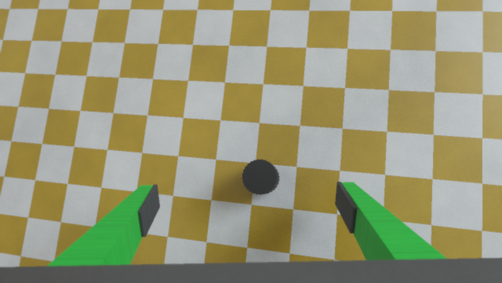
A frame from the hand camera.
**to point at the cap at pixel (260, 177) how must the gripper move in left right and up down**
Right 0.006 m, up 0.004 m.

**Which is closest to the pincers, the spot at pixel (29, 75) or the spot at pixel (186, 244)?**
The spot at pixel (186, 244).

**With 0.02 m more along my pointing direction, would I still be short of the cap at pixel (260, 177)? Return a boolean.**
False

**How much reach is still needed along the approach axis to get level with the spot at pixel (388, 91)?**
0.035 m.

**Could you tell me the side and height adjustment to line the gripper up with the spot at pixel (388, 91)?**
Right 0.074 m, up 0.040 m.

